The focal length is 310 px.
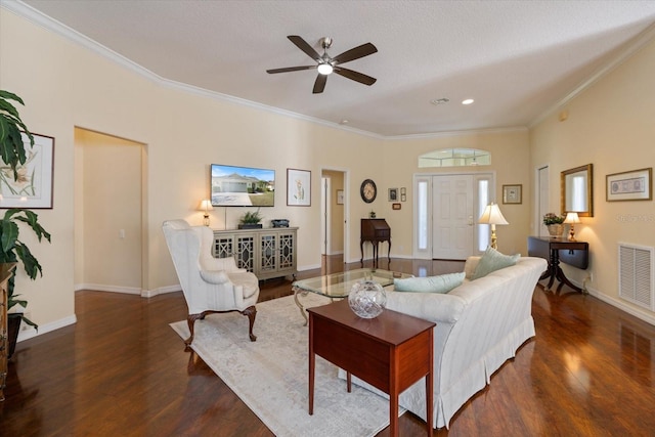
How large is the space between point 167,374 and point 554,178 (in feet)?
21.4

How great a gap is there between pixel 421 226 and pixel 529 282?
17.2 ft

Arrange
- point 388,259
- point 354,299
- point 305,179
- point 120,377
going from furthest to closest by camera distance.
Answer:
point 388,259 > point 305,179 > point 120,377 > point 354,299

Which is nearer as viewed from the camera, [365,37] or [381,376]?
[381,376]

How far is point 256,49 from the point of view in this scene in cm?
361

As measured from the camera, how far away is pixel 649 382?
7.30ft

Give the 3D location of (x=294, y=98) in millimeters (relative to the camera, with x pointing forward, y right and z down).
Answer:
(5207, -558, -2009)

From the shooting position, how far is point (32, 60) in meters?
2.96

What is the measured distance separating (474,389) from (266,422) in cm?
135

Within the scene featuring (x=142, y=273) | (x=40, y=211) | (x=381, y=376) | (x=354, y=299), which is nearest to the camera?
(x=381, y=376)

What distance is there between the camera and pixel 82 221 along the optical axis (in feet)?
15.1

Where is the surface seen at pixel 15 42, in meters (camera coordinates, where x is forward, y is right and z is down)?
(2.84, -2.85, -1.61)

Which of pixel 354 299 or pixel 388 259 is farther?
pixel 388 259

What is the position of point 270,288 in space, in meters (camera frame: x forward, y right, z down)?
(4.96, -0.91, 1.11)

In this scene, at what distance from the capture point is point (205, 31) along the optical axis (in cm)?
324

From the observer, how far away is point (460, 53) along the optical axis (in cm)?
371

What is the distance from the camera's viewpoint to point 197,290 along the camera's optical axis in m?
2.92

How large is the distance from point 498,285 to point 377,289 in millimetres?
907

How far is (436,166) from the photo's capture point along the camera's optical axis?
25.1ft

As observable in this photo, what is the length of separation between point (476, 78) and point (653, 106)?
6.33ft

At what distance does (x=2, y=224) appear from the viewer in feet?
8.31

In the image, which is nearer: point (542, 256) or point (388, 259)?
point (542, 256)

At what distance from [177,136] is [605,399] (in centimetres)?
538
